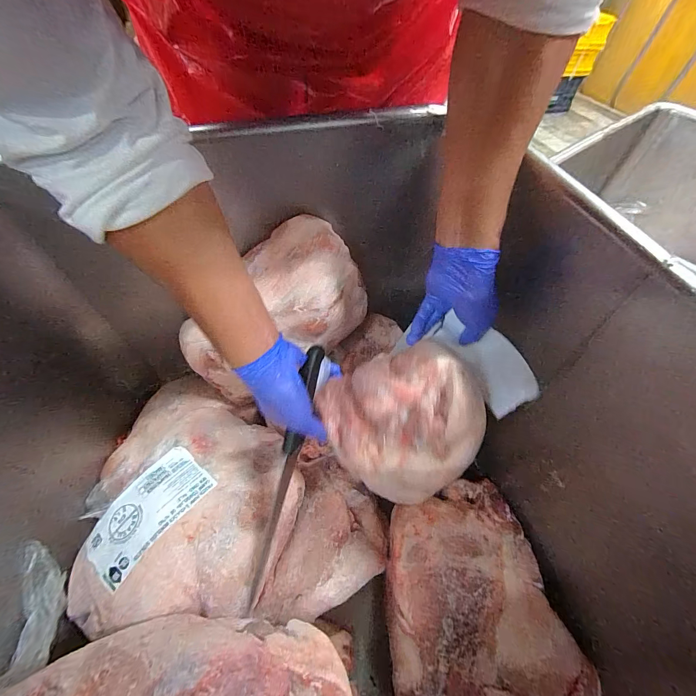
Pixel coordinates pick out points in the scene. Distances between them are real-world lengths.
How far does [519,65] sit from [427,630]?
0.617 m

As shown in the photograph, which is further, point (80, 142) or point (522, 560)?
point (522, 560)

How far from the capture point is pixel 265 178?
0.488m

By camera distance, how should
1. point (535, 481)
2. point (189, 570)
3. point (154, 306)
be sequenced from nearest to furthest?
point (189, 570), point (535, 481), point (154, 306)

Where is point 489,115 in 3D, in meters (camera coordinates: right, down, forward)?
(0.130, -0.214, 0.309)

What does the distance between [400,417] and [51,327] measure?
0.510m

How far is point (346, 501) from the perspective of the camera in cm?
50.1

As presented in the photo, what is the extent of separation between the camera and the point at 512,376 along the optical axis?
0.451 metres

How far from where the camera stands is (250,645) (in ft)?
1.158

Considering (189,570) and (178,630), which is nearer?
(178,630)

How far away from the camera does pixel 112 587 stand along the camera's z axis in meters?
0.398

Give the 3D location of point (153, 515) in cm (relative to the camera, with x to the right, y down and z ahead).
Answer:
(-24.3, 20.9, 42.2)

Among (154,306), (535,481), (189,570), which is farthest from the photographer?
(154,306)

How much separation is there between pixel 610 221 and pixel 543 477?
1.063 ft

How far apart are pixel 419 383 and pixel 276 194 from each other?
34.9 centimetres

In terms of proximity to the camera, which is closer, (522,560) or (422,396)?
(422,396)

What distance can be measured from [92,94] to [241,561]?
18.43 inches

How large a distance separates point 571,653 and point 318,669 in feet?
1.035

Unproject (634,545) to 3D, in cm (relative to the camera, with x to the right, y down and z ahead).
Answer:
(28.9, 19.9, 34.0)

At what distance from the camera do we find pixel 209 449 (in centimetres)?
49.1

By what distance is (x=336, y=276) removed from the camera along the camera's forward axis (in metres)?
0.502

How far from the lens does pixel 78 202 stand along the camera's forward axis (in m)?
0.253

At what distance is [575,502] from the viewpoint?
1.305 feet
